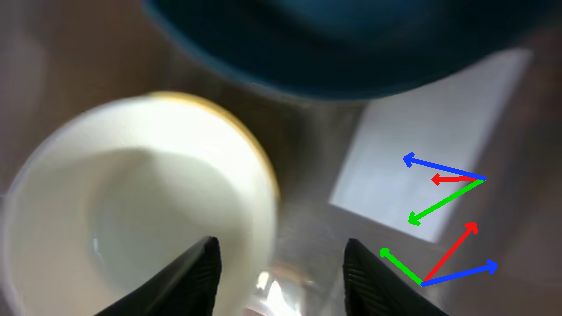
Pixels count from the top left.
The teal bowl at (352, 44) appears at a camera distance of 6.4 inches.
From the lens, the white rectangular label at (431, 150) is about 7.1 inches away.
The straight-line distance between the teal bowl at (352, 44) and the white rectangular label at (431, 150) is 3.3 inches.
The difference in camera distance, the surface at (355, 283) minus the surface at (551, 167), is -3.6 inches.
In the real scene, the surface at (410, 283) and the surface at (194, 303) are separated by 6.8 inches, point to point.
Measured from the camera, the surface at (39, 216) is 5.6 inches away.
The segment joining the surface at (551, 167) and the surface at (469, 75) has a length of 3.0 inches.
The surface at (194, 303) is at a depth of 3.0 inches.
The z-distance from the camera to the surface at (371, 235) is 7.7 inches.
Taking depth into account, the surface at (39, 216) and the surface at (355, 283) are 6.1 inches apart.
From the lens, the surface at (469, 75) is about 6.7 inches away.
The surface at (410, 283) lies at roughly 7.7 inches from the camera.
